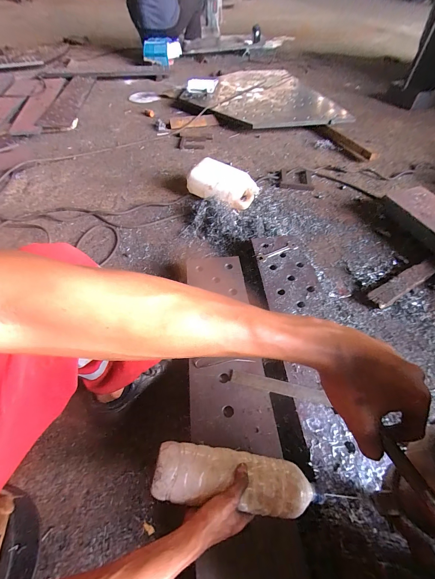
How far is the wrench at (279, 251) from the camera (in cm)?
94.2
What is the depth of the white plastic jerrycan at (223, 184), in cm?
120.7
